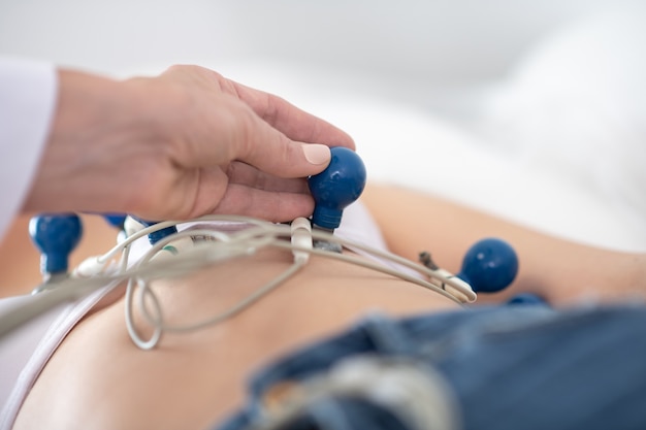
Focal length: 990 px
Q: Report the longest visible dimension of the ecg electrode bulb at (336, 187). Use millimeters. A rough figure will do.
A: approx. 46 mm
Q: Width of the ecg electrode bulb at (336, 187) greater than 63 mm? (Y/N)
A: N
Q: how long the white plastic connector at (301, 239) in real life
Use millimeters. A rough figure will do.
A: approx. 25 mm
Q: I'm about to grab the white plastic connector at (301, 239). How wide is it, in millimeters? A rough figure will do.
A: approx. 10 mm
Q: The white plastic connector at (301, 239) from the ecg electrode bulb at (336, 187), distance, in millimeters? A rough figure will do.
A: approx. 38 mm
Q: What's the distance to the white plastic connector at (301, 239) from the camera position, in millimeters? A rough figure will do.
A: approx. 531 mm
